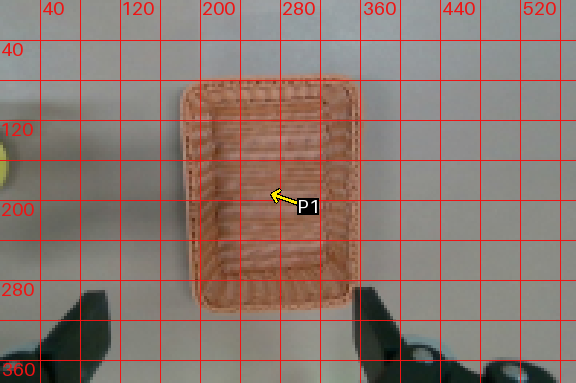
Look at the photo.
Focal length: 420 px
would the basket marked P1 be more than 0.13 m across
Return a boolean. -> true
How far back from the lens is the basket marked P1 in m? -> 0.642 m
